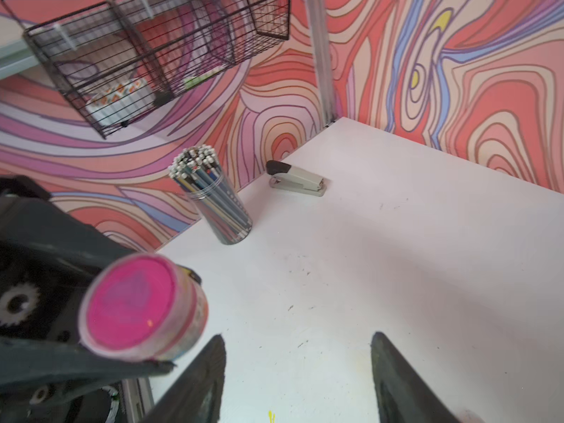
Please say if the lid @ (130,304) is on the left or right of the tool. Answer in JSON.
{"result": "left"}
